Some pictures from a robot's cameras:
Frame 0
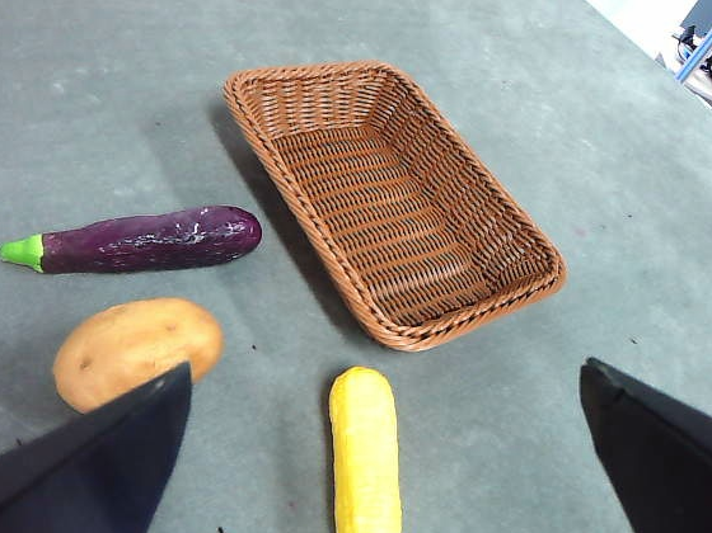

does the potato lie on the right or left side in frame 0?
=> left
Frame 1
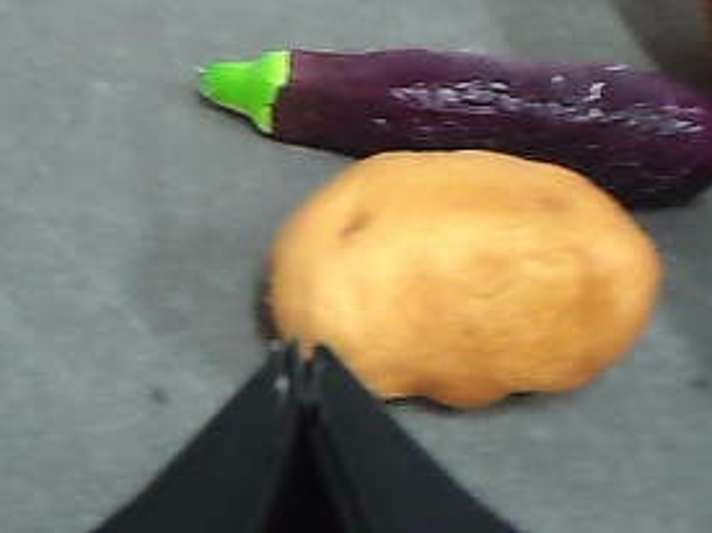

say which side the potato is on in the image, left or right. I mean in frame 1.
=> right
